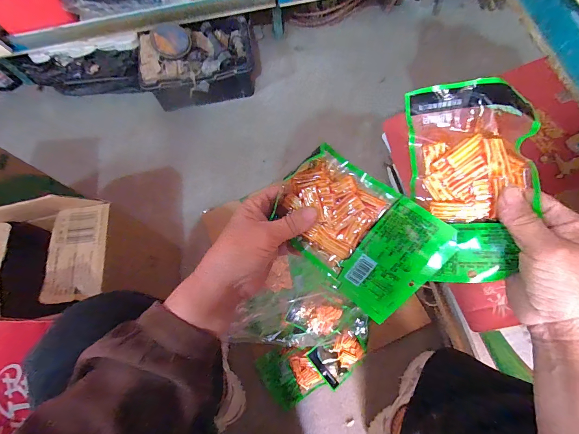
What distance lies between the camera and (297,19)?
1072 mm

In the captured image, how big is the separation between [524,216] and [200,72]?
898mm

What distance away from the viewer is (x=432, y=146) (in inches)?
9.98

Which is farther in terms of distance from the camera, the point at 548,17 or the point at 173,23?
the point at 173,23

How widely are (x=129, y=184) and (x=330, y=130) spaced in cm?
68.1

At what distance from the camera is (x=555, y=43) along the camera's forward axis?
31.0 cm

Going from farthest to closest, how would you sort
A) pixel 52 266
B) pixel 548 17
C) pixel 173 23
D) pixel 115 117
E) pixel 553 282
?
pixel 115 117
pixel 173 23
pixel 52 266
pixel 548 17
pixel 553 282

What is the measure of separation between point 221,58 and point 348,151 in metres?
0.498

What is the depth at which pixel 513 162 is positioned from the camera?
235 mm

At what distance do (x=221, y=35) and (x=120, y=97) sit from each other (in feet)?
1.371

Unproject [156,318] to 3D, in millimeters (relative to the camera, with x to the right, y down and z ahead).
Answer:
(-115, 88, 250)

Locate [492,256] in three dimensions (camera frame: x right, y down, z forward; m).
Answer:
(0.173, 0.034, 0.246)

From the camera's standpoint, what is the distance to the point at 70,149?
3.996 feet

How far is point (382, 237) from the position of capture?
0.828 feet

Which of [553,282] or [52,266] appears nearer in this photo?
[553,282]

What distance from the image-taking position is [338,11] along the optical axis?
3.534 feet

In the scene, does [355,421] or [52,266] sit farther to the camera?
[355,421]

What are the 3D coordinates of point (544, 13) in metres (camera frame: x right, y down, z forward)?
(0.281, -0.224, 0.318)

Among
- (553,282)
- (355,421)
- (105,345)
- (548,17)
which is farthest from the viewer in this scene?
(355,421)

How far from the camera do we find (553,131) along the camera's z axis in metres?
0.508

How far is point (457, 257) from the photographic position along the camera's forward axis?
254 mm

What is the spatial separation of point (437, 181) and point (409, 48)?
112.9 cm

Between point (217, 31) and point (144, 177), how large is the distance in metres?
0.544
